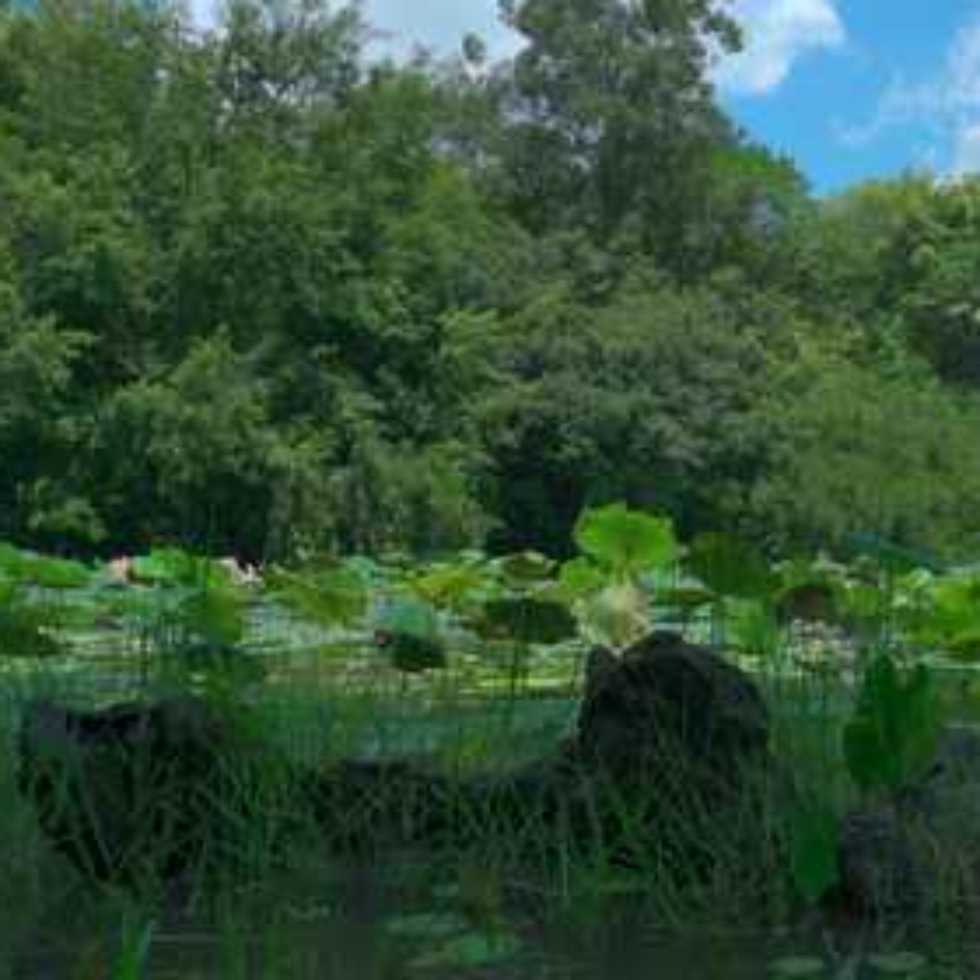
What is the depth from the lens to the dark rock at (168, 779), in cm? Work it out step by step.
Opposite edges: (17, 779), (286, 779)
Actual size across the line of sight: about 39.1 cm
Size in pixels = 286 - 17 = 269 px
Focal length: about 1540 px
Depth = focal length * actual size / size in pixels = 1540 * 39.1 / 269 = 223.8 cm
